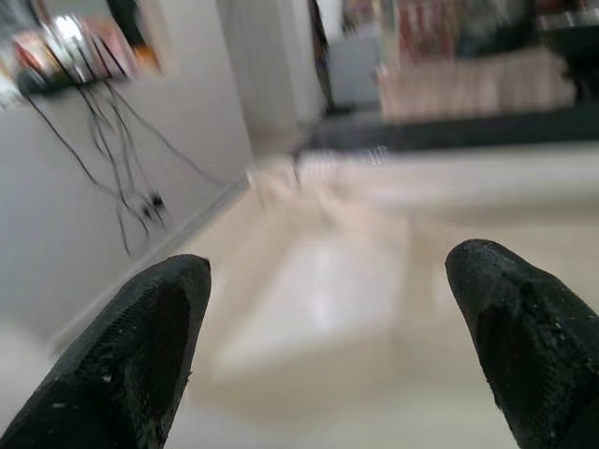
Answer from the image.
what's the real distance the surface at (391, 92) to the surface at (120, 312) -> 43.7 in
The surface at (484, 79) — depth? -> 38.8 in
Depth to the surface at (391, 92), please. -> 42.1 in
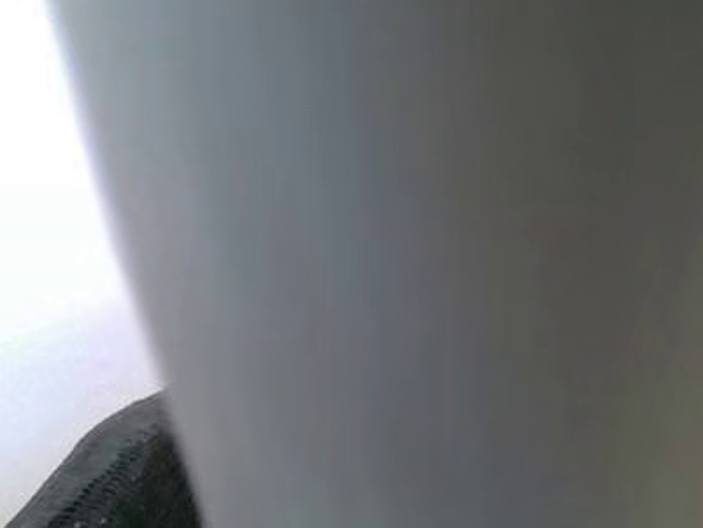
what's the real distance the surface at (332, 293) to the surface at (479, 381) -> 0.5 in
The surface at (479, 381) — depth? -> 1.9 in
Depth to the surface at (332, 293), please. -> 2.0 in
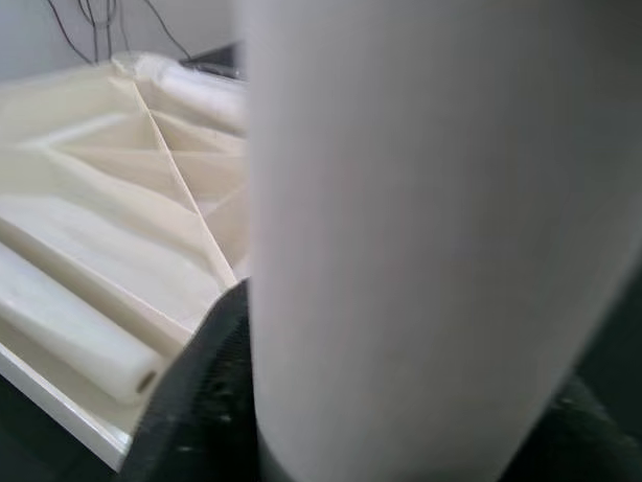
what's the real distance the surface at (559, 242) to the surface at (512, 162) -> 0.6 in
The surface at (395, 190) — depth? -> 2.5 in
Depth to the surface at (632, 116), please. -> 2.2 in
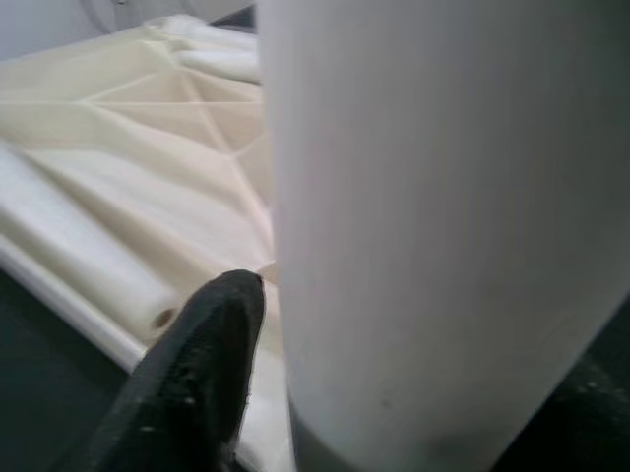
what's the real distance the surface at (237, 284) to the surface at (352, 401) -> 1.3 in
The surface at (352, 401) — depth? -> 2.4 in
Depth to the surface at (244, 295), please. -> 3.1 in
